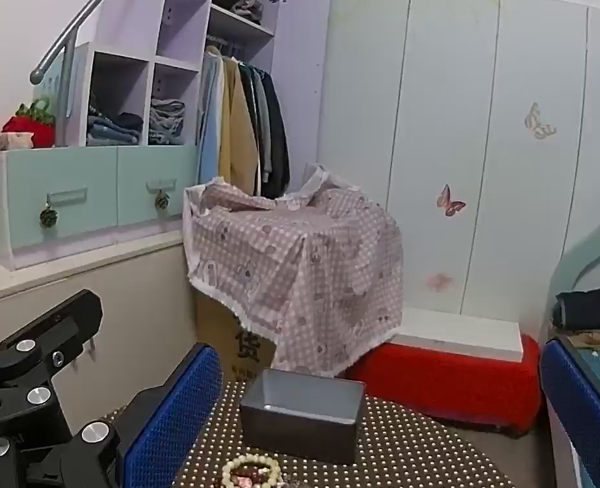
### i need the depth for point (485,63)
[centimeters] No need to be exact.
143 centimeters

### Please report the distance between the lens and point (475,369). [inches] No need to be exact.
53 inches

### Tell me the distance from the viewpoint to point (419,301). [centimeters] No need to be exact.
176 centimeters

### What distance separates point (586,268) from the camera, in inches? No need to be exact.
54 inches

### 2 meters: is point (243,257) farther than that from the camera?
no

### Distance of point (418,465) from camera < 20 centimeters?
no

